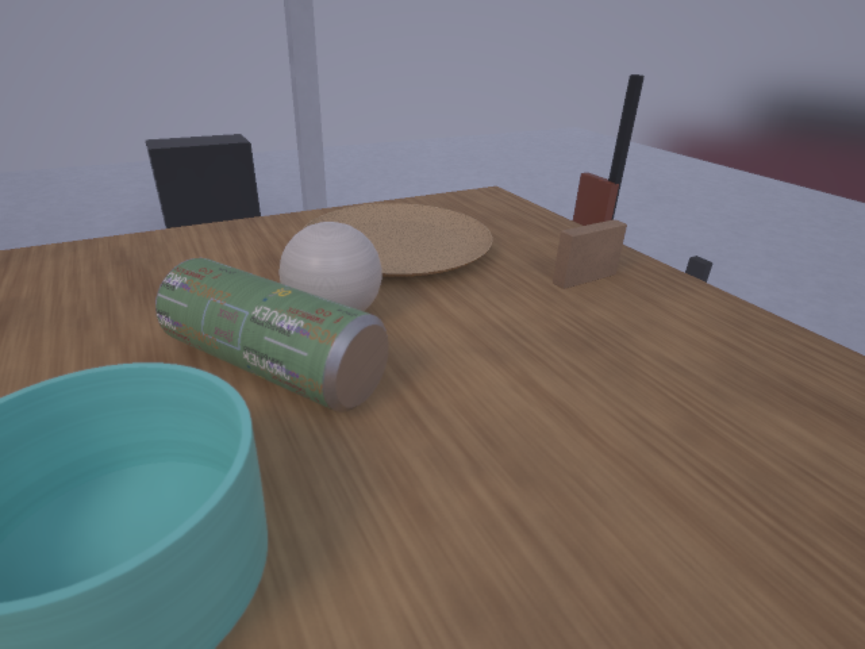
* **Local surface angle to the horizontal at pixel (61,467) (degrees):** 88 deg
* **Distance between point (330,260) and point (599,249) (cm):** 21.8 centimeters
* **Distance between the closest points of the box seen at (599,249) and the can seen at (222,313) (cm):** 17.9 centimeters
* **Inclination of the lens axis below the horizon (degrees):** 31 deg
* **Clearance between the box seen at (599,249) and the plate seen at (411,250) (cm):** 5.9 centimeters
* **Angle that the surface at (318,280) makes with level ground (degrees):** 73 deg
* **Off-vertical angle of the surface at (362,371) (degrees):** 0 deg
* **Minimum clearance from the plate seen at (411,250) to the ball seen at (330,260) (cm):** 1.8 centimeters
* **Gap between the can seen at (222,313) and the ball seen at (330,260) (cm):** 0.7 centimeters
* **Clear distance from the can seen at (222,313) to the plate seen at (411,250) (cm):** 8.4 centimeters
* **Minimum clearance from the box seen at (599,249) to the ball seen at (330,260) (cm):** 14.3 centimeters
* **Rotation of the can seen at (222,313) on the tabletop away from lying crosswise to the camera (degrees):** 31 deg
